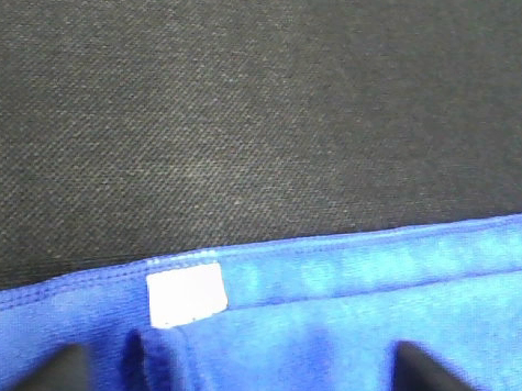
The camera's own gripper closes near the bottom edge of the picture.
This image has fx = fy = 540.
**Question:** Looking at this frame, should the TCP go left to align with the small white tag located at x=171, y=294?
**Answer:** Yes.

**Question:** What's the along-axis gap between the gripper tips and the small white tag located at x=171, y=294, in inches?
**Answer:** 1.9 inches forward.

